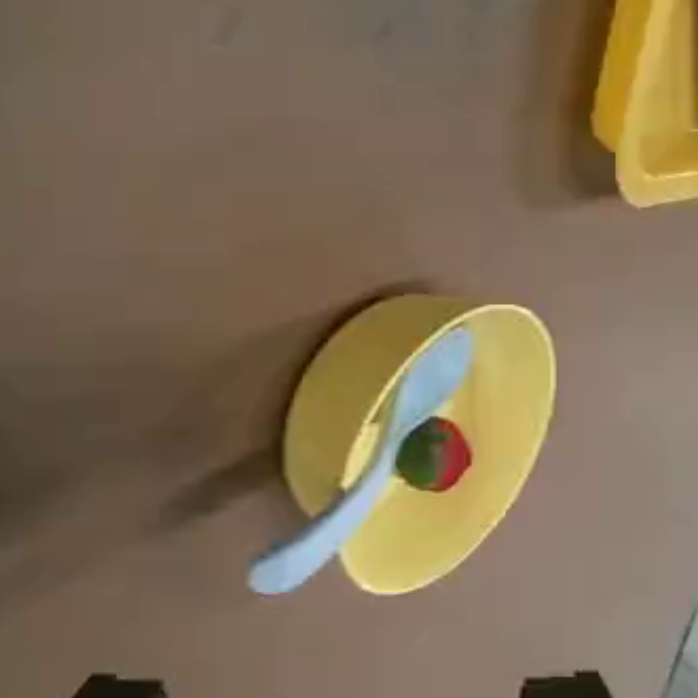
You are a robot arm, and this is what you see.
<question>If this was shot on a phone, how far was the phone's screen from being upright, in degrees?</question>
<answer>41 degrees.</answer>
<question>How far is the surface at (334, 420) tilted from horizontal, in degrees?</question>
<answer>75 degrees.</answer>
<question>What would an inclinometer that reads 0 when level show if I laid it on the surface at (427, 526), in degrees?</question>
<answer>70 degrees.</answer>
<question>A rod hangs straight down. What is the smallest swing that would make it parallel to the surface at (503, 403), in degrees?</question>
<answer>19 degrees.</answer>
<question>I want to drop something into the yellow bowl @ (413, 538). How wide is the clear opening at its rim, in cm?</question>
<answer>11 centimetres.</answer>
